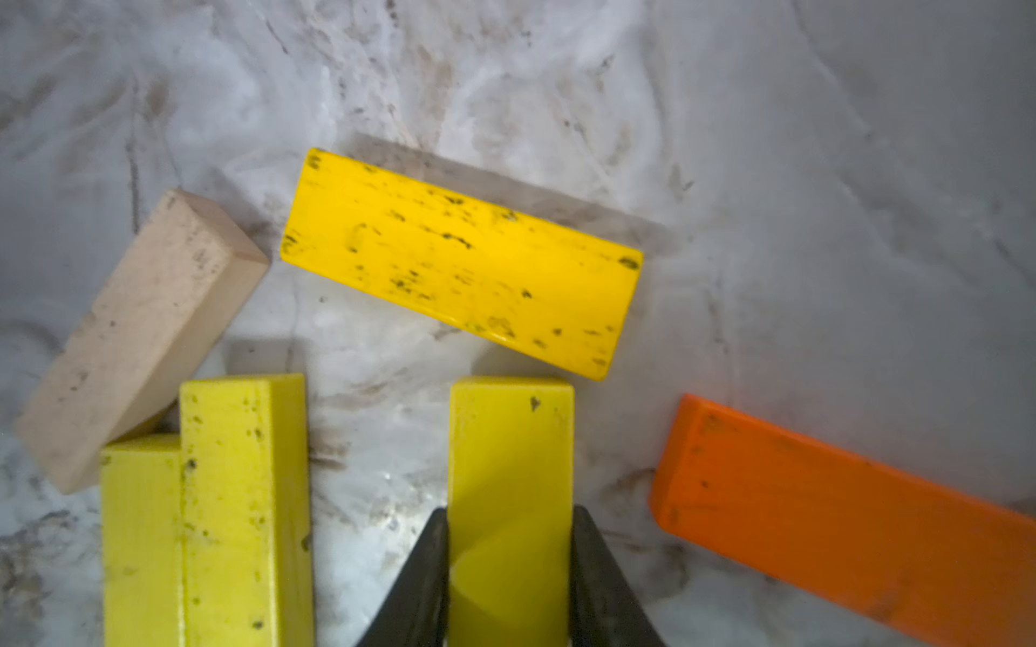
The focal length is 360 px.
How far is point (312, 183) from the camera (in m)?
0.10
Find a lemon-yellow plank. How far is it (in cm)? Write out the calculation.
Position in the image: (510, 442)
Edge pixels: (447, 511), (572, 514)
Size in pixels = √((572 - 447)² + (514 - 511)²) = 125 px
Real size ≈ 2.8 cm
Depth = focal length × real size / size in pixels = 360 × 2.8 / 125 = 8.1 cm
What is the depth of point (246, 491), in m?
0.10
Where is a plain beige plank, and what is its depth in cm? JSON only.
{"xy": [141, 335], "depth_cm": 10.7}
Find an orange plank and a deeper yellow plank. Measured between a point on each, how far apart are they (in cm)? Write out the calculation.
Orange plank: at (841, 520), depth ≈ 7.6 cm
Deeper yellow plank: at (463, 263), depth ≈ 8.9 cm
Gap in the image plane ≈ 9.7 cm
Depth gap = 8.9 - 7.6 = 1.3 cm
Total distance = √(gap in the image plane² + depth gap²) = √(9.7² + 1.3²) = 9.8 cm
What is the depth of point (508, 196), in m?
0.10
